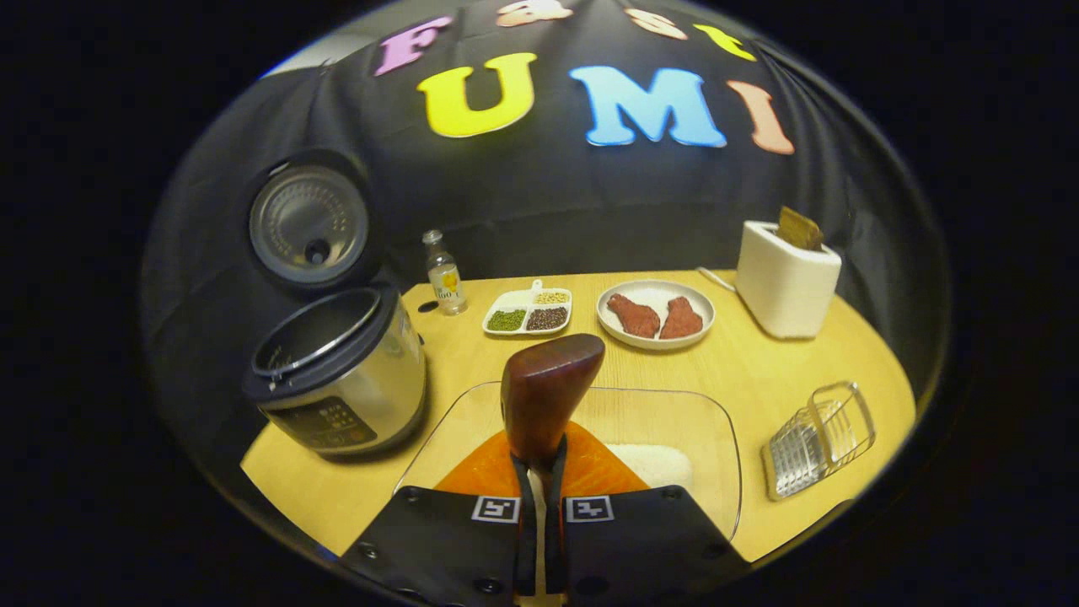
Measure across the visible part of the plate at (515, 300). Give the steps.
Real size ≈ 16.4 cm
Edges: (490, 308), (572, 306)
Apparent size = √((572 − 490)² + (308 − 306)²) = 82 px
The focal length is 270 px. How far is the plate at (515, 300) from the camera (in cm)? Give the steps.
Depth = focal length × real size ÷ apparent size = 270 × 16.4 ÷ 82 = 54.0 cm
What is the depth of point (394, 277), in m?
0.772
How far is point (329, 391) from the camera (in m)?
0.169
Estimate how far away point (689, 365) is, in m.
0.320
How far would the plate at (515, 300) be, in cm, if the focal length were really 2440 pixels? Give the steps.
Depth = focal length × real size ÷ apparent size = 2440 × 16.4 ÷ 82 = 488.0 cm
